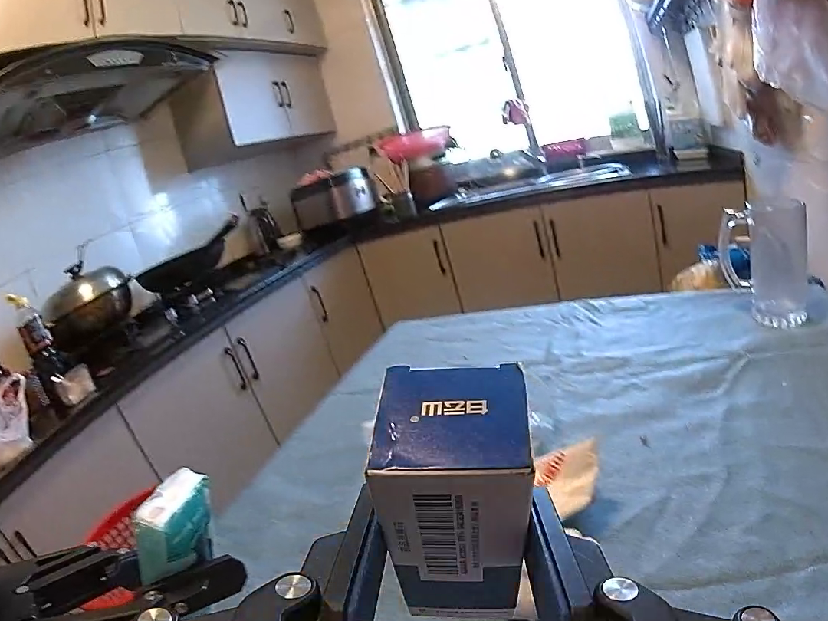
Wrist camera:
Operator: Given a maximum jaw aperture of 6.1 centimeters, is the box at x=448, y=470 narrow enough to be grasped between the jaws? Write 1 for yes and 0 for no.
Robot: 1
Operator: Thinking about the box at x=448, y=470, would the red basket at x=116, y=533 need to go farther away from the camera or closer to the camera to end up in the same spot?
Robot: closer
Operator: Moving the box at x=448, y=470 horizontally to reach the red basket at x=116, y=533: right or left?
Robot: left
